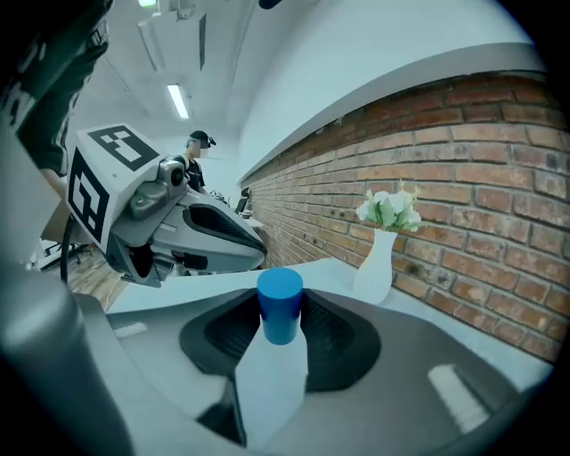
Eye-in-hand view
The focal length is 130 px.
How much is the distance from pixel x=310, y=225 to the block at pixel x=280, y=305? 75.0 centimetres
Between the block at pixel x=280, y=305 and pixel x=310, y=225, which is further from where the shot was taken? Pixel x=310, y=225
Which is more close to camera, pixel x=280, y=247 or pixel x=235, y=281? Pixel x=235, y=281
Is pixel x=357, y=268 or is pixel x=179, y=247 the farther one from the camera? Pixel x=357, y=268
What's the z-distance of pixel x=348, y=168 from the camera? 54.6 centimetres
